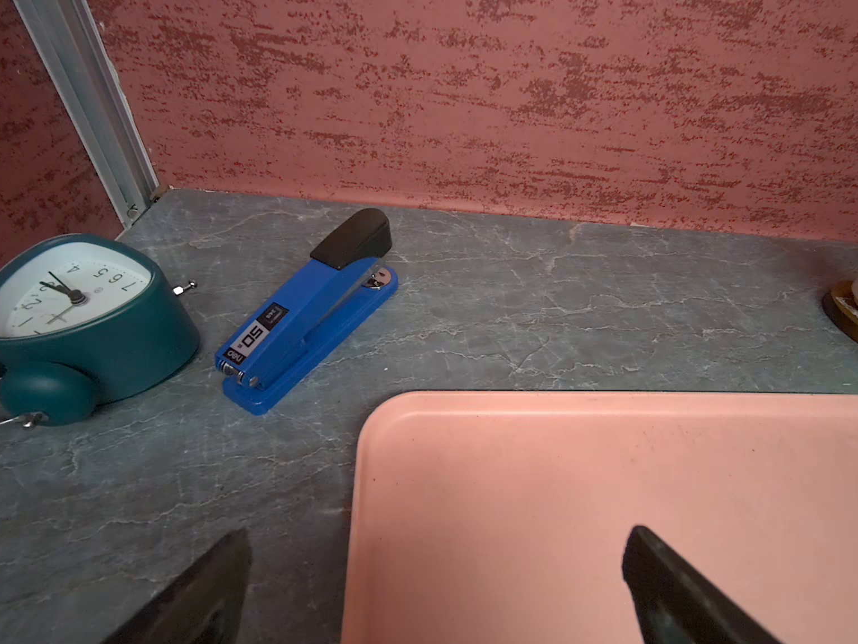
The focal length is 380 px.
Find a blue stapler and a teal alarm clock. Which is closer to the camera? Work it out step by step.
Blue stapler: at (345, 283), depth: about 25.4 cm
Teal alarm clock: at (77, 330), depth: about 18.4 cm
Depths: 18.4 < 25.4
Answer: teal alarm clock
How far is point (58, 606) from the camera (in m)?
0.154
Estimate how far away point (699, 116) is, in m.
0.389
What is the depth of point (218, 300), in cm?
28.4
